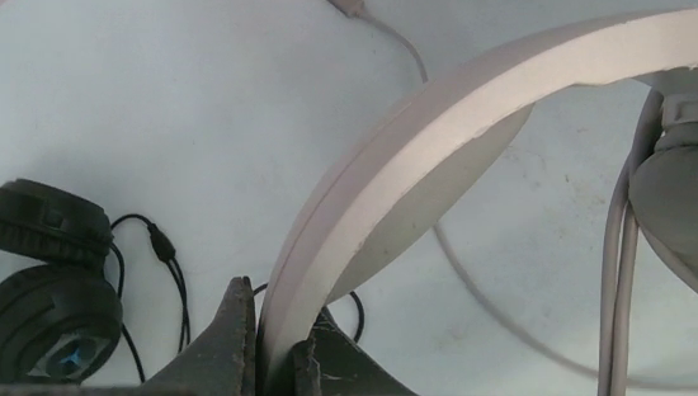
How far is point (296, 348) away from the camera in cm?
9.5

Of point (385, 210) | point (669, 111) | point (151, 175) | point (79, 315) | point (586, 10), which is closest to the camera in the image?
point (385, 210)

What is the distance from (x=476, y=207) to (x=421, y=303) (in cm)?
8.0

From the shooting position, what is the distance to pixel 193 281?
425 millimetres

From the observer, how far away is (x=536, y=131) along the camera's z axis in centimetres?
41.3

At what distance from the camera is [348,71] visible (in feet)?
1.499

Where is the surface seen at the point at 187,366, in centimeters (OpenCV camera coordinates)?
(-2.6, 2.7, 8.4)

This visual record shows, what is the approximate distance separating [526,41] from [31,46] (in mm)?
576

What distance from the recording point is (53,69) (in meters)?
0.522

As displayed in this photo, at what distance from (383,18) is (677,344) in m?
0.316

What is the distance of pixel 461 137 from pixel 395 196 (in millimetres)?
15

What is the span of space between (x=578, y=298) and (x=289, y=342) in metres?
0.320

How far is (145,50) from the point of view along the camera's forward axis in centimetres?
50.6

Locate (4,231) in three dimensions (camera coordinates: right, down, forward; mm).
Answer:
(-244, 23, 360)

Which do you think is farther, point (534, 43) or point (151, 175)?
point (151, 175)

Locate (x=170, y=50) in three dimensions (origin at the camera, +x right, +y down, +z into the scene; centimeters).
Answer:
(-16.7, -13.8, 50.0)

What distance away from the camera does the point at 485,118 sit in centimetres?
9.8

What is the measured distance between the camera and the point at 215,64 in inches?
19.09

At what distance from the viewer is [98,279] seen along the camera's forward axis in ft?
1.241

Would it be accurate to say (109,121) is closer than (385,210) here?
No

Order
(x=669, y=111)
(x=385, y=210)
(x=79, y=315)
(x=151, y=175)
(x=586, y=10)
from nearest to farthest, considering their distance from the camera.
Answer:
1. (x=385, y=210)
2. (x=669, y=111)
3. (x=79, y=315)
4. (x=586, y=10)
5. (x=151, y=175)

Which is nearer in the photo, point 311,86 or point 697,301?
point 697,301

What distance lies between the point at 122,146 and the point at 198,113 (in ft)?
0.256
